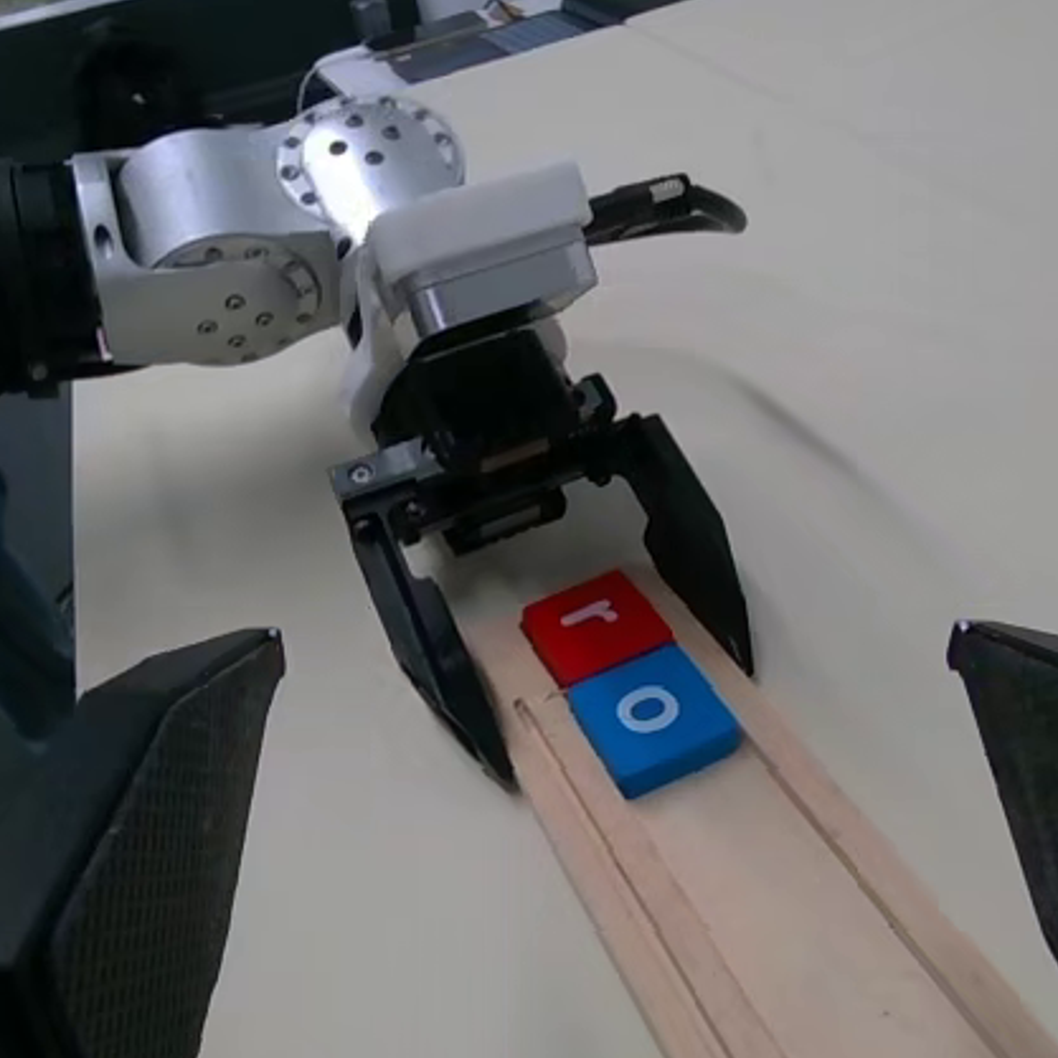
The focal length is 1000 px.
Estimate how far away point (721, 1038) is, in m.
0.18
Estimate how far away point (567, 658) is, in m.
0.25
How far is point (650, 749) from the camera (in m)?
0.22
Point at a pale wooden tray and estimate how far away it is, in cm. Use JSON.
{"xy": [833, 1028], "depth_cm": 18.1}
